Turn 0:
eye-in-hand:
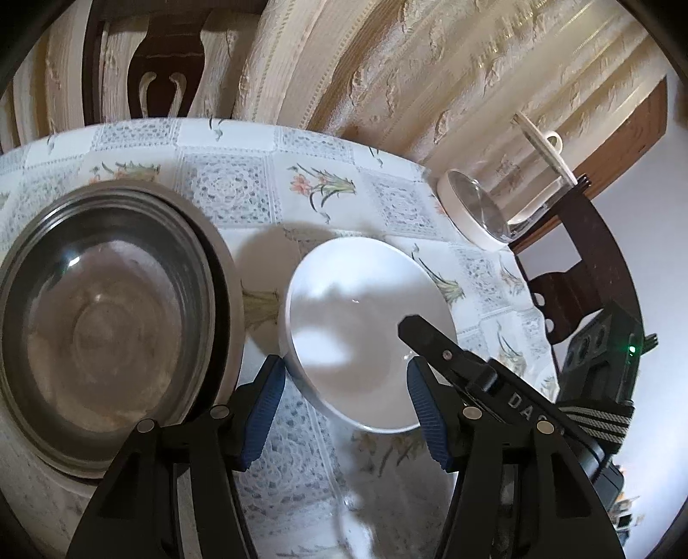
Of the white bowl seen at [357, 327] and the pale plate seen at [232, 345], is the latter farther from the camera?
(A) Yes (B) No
B
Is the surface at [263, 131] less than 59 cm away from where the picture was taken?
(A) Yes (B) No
A
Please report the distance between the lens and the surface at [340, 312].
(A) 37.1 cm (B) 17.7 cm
B
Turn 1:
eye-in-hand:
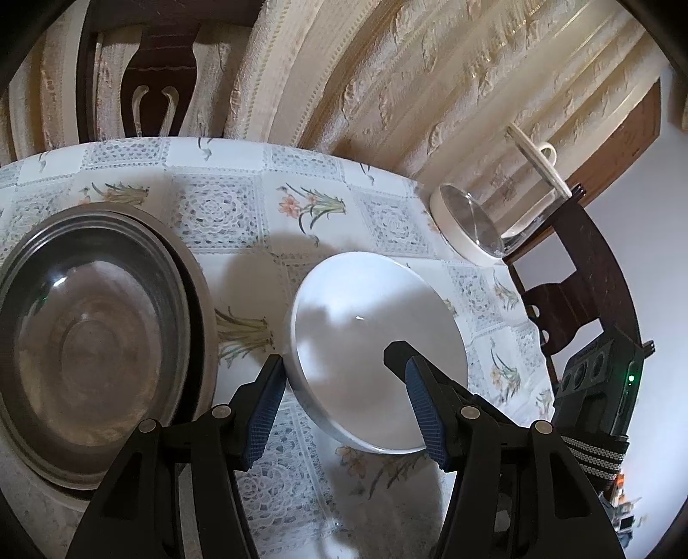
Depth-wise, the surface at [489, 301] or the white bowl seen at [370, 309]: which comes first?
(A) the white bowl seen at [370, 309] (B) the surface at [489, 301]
A
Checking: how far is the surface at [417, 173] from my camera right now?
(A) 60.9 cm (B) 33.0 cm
A
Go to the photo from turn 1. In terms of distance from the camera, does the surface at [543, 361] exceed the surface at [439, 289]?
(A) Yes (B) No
A
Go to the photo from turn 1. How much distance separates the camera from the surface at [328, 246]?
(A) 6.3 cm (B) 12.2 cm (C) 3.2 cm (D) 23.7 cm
D
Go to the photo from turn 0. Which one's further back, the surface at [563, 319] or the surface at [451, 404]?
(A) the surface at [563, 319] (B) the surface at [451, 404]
A
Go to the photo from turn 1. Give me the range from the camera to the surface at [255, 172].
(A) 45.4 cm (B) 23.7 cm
B
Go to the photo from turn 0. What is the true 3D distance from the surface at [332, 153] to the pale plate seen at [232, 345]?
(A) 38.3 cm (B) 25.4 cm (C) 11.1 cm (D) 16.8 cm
B
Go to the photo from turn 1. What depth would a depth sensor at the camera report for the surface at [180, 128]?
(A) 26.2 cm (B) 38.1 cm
B
